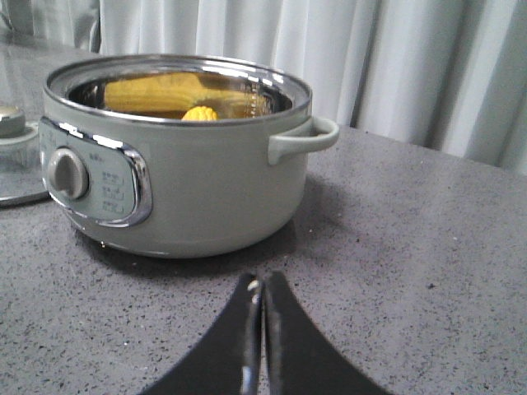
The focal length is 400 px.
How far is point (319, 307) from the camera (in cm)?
31.9
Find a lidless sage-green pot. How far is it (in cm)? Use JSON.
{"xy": [205, 189], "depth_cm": 29.7}
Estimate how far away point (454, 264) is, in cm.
38.8
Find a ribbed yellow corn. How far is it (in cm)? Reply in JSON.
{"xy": [198, 113], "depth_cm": 45.2}
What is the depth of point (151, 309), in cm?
30.2
